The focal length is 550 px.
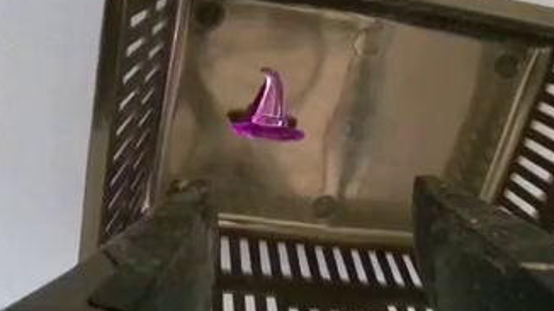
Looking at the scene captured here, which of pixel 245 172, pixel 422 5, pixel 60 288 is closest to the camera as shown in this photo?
pixel 60 288

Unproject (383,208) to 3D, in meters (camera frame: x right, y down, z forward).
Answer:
(0.038, 0.018, 0.200)

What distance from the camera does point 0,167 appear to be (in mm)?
178

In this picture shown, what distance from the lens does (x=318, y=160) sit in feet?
0.621

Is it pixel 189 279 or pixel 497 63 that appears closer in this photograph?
pixel 189 279

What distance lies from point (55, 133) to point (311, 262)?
95 millimetres

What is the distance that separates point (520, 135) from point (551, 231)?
0.111 ft

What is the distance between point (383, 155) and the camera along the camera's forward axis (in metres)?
0.192

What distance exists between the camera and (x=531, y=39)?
0.585 feet

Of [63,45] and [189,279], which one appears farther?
[63,45]

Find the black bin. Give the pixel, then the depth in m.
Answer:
(400, 138), 0.191 m

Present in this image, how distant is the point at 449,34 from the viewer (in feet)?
0.583

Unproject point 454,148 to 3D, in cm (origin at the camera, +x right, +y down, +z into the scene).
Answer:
(6.2, -0.3, 19.5)

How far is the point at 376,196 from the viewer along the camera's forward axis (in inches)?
7.78

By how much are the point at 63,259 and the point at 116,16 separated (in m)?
0.112

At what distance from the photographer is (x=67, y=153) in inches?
7.05

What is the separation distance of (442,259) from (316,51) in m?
0.096

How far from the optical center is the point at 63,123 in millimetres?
175
